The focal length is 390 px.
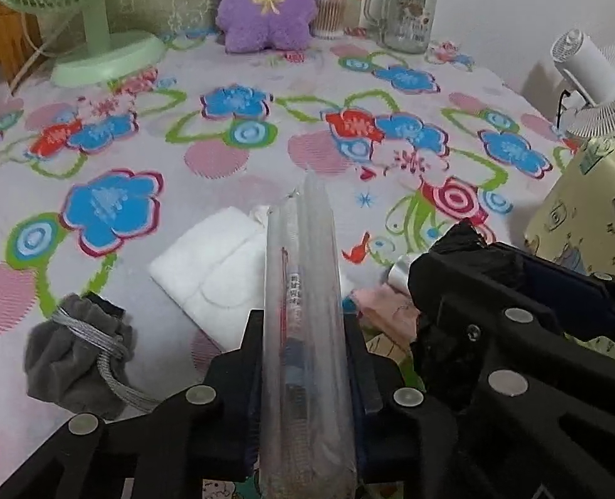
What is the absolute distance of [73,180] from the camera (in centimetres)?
27.0

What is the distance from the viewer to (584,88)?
1.915 feet

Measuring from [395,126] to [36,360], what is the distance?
13.38 inches

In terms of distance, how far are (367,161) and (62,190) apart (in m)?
0.249

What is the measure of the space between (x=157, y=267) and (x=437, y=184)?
0.709 feet

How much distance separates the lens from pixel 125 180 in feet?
0.893

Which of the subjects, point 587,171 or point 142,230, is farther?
point 142,230

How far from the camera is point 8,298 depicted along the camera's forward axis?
19.2cm

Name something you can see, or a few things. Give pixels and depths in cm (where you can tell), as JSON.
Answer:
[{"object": "floral table", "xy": [233, 155], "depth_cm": 30.0}, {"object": "cotton-swab jar", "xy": [330, 14], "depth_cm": 49.8}, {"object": "white cloth pouch", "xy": [214, 268], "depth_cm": 19.2}, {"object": "clear plastic bag", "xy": [305, 318]}, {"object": "glass mug jar", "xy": [412, 5]}, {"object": "grey drawstring pouch", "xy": [76, 355], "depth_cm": 14.5}]

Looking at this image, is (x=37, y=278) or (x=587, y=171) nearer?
(x=587, y=171)

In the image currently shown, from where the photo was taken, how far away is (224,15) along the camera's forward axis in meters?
0.435

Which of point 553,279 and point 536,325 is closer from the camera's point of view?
point 536,325

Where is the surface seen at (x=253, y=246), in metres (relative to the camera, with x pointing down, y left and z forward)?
(-0.001, 0.028, 0.199)

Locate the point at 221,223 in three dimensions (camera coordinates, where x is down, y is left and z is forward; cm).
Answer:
(-1.4, 4.8, 21.1)

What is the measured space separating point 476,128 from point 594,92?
0.498 meters

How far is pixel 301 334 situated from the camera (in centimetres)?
9.5

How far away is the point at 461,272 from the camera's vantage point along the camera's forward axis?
10.3 centimetres

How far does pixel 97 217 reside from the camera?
244 millimetres
